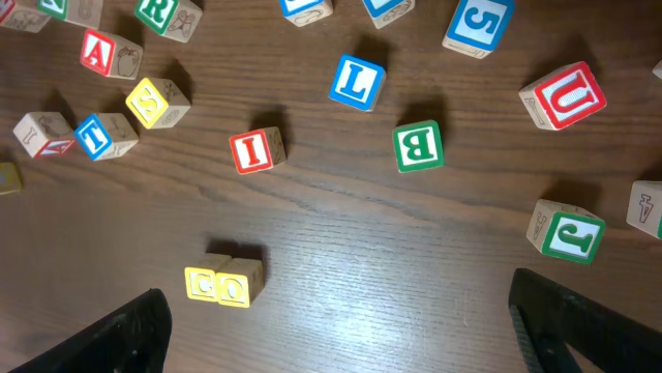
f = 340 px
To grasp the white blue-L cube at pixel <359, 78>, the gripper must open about 3 cm.
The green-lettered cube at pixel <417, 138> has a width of 3 cm.
